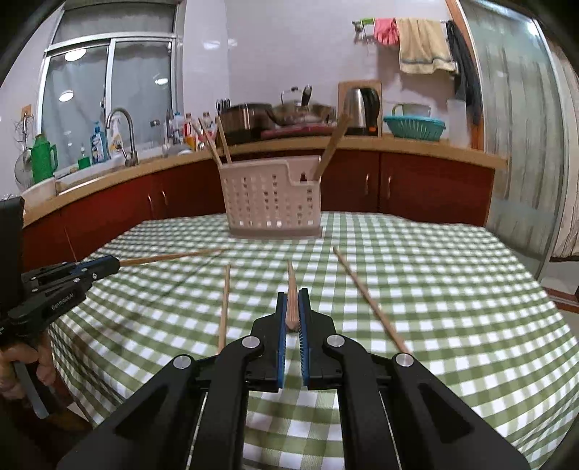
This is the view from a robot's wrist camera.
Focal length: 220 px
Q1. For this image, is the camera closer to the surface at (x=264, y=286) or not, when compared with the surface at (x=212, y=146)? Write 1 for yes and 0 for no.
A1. 1

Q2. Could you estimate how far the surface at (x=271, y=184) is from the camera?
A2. approx. 372 millimetres

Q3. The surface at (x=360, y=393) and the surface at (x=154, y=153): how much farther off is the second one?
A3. approx. 1096 millimetres

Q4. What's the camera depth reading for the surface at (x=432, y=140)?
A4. approx. 732 millimetres

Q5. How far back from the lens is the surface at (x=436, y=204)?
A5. approx. 561 millimetres

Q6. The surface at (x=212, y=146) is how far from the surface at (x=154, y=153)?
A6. approx. 1155 millimetres

